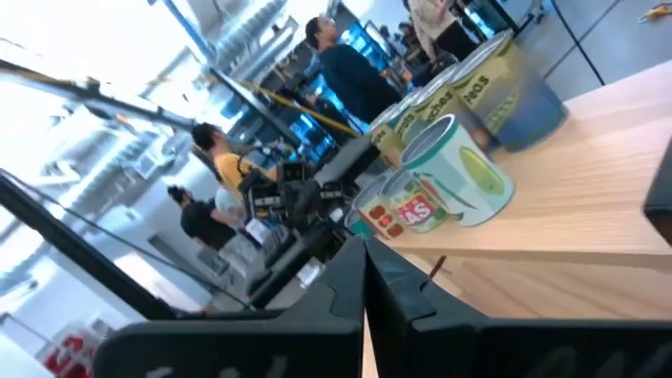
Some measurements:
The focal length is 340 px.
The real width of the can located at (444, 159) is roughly 5.5 centimetres.
